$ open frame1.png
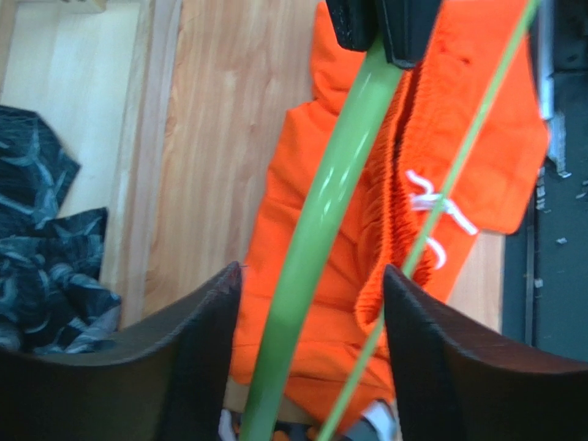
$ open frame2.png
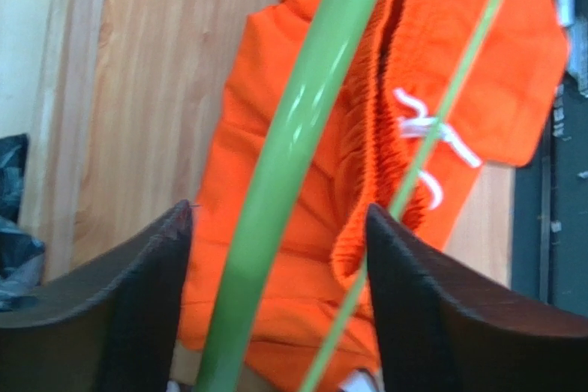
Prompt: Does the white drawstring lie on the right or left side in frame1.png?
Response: right

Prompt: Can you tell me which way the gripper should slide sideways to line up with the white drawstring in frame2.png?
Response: right

